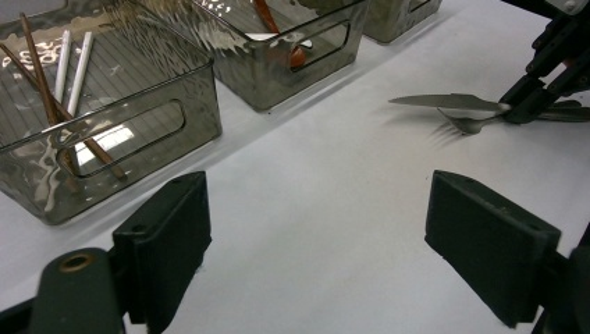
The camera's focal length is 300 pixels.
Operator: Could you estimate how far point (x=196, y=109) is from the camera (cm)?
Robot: I'd estimate 23.5 centimeters.
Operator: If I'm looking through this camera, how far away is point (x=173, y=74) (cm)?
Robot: I'd estimate 29.9 centimeters.
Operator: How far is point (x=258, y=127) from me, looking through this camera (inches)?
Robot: About 11.3 inches.
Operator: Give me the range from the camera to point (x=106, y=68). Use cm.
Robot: The depth is 32.3 centimeters.
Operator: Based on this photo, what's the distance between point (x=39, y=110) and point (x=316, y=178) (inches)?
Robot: Close to 10.5 inches.
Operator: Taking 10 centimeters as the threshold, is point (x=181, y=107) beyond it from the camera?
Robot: Yes.
